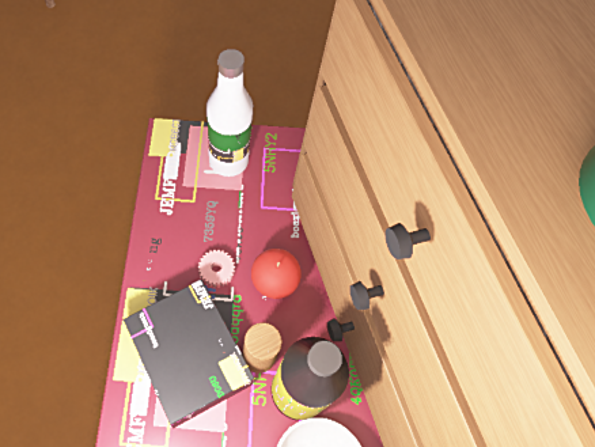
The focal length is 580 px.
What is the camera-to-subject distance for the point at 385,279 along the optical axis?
56.8 cm

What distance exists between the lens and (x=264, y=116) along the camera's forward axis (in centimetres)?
166.3

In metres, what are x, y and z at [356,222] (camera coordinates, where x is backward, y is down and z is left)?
(-0.602, -0.003, -0.057)

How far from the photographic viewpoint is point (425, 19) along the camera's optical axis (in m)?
0.445

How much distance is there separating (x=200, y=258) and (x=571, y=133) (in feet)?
1.671

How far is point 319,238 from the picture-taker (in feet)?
2.459

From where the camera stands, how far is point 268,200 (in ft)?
2.784

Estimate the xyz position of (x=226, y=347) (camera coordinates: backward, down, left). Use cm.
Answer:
(-70.5, 14.8, 8.8)

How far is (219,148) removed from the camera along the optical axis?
78.9 centimetres

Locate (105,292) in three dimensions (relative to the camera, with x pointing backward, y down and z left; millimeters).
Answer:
(-1398, 172, 478)

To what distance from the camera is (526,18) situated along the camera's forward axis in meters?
0.455

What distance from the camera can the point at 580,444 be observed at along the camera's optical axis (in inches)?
13.88

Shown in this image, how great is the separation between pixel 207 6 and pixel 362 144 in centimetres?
146.7

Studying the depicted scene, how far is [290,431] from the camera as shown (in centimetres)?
69.5
